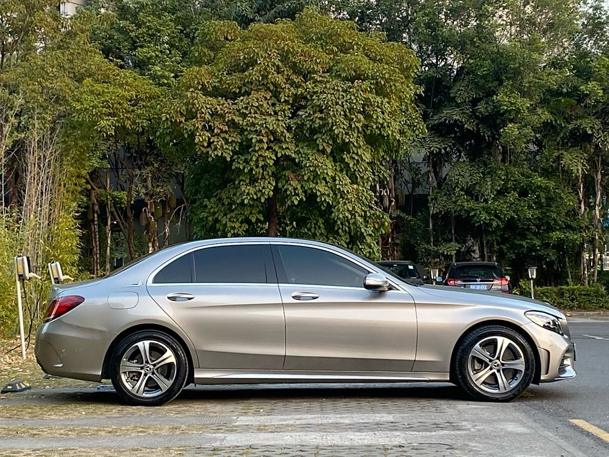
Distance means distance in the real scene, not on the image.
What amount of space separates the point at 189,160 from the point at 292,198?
588 cm

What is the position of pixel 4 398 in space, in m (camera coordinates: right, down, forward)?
(-3.17, 1.80, 8.79)

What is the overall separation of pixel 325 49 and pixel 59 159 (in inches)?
301

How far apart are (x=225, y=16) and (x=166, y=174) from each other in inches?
234

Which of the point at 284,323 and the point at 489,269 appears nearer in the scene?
the point at 284,323

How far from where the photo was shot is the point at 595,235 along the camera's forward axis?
97.0 feet

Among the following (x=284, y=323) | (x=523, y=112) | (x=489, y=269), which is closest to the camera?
(x=284, y=323)

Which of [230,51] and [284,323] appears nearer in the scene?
[284,323]

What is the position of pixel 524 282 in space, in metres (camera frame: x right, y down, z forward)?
(7.50, 1.84, 28.41)

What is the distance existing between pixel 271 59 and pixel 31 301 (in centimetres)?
884

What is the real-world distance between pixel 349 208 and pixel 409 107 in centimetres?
451

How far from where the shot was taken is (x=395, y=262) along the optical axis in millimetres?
20484

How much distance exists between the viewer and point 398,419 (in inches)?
282

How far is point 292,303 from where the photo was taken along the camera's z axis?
8125mm

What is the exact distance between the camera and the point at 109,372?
26.4ft

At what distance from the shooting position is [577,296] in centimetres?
2738

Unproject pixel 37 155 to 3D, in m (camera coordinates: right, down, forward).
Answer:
(-6.36, -1.73, 19.78)

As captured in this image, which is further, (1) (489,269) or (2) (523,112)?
(2) (523,112)

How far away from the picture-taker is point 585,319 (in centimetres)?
2417

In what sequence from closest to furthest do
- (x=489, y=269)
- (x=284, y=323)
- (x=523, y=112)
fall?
(x=284, y=323) → (x=489, y=269) → (x=523, y=112)

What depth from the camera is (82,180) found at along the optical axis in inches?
888

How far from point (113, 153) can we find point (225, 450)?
23582 mm

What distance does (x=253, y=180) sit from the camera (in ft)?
70.1
